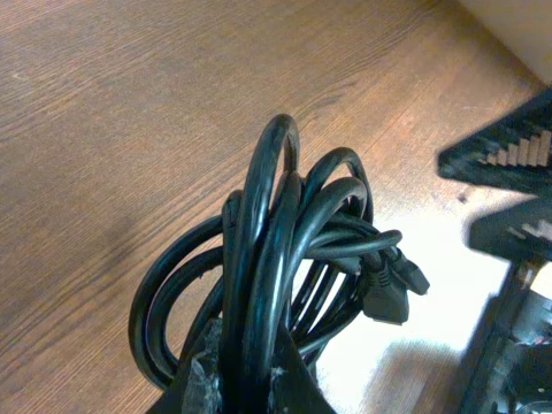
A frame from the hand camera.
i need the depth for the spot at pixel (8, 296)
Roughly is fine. 11 inches
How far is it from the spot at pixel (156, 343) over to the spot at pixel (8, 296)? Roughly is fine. 9 inches
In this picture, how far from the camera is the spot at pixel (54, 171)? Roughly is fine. 13 inches
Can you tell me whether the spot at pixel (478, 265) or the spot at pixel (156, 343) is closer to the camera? the spot at pixel (156, 343)
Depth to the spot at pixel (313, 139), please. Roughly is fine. 18 inches
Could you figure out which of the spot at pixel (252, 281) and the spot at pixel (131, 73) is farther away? the spot at pixel (131, 73)
